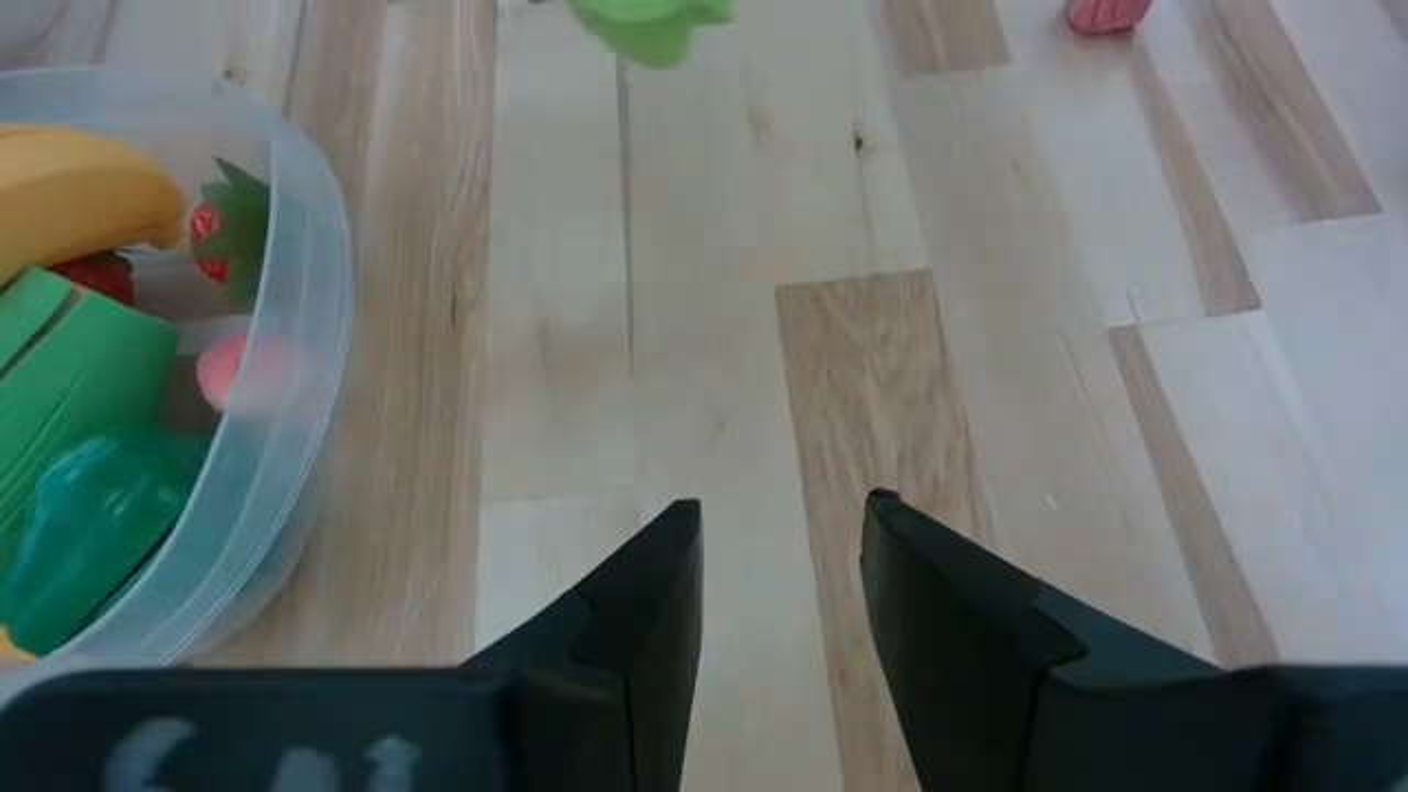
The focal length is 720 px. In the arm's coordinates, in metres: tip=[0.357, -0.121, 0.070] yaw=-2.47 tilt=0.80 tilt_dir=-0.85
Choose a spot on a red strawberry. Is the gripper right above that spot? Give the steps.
Red strawberry: pixel (100, 271)
Spot straight below the gripper: (770, 612)
Offset right in the image ≈ -0.183 m
Offset up in the image ≈ 0.089 m
Image right, in the arm's axes = (cos(yaw), sin(yaw)) = (cos(-2.47), sin(-2.47)) = (-0.783, -0.622)
Image up, in the arm's axes = (-sin(yaw), cos(yaw)) = (0.622, -0.783)
Move = offset right × image right + offset up × image up = -0.183 × (-0.783, -0.622) + 0.089 × (0.622, -0.783) = (0.199, 0.044) m
New position = tip + move = (0.357, -0.121) + (0.199, 0.044) = (0.556, -0.077) m
Distance to move = √(0.199² + 0.044²) = 0.204 m
Lined up (within 0.02 m)? 0.204 ≥ 0.02, so no
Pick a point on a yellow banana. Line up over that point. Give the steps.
Yellow banana: pixel (91, 196)
Spot straight below the gripper: (770, 612)
Offset right in the image ≈ -0.173 m
Offset up in the image ≈ 0.098 m
Image right, in the arm's axes = (cos(yaw), sin(yaw)) = (cos(-2.47), sin(-2.47)) = (-0.783, -0.622)
Image up, in the arm's axes = (-sin(yaw), cos(yaw)) = (0.622, -0.783)
Move = offset right × image right + offset up × image up = -0.173 × (-0.783, -0.622) + 0.098 × (0.622, -0.783) = (0.196, 0.031) m
New position = tip + move = (0.357, -0.121) + (0.196, 0.031) = (0.553, -0.090) m
Distance to move = √(0.196² + 0.031²) = 0.198 m
Lined up before moving (within 0.02 m)? 0.198 ≥ 0.02, so no
